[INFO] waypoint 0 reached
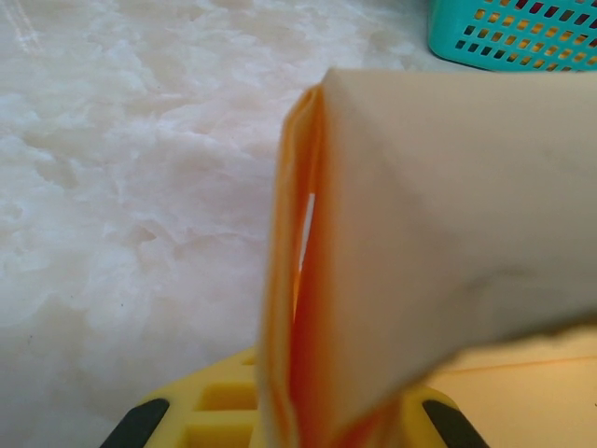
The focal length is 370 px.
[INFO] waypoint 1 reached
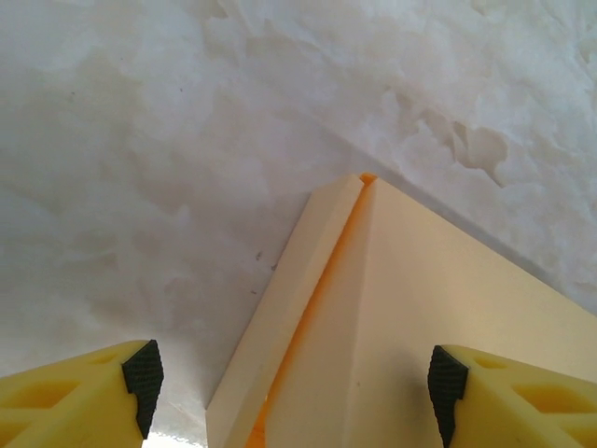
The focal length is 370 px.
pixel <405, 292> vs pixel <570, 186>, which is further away Pixel <570, 186>
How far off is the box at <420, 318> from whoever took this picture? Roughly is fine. 10 centimeters
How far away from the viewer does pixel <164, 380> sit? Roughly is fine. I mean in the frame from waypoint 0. 15 centimeters
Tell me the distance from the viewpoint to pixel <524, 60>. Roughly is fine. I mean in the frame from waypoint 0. 29 centimeters
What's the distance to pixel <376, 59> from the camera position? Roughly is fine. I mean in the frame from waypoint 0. 30 centimeters
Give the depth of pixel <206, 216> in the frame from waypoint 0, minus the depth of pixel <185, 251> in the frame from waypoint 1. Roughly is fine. 6 centimeters
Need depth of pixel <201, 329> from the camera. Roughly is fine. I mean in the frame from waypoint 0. 17 centimeters
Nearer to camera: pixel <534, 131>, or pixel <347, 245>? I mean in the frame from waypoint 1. Pixel <347, 245>
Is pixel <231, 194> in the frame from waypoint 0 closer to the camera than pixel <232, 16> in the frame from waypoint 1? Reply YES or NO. NO
